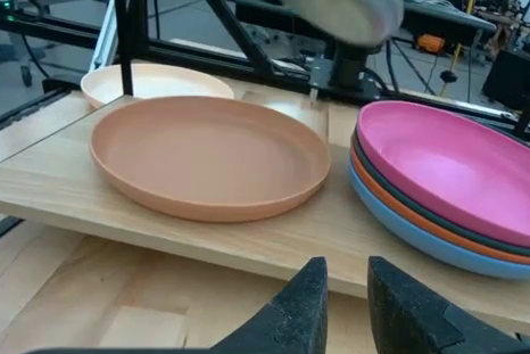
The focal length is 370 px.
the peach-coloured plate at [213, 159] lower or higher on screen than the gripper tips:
higher
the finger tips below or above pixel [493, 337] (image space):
above
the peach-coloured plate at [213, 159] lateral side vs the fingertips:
left
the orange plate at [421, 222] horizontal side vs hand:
right
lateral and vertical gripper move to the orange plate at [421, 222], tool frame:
5.3 centimetres right, 3.3 centimetres down
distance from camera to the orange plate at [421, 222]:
22.4 centimetres
